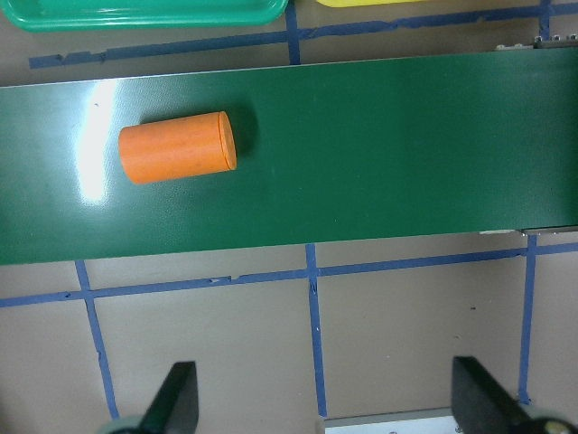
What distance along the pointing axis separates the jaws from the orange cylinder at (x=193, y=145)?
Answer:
About 16.8 centimetres
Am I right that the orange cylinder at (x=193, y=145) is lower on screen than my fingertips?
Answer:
No
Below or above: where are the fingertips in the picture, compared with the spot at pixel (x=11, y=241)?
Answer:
Below
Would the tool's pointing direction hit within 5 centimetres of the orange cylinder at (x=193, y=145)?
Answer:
No
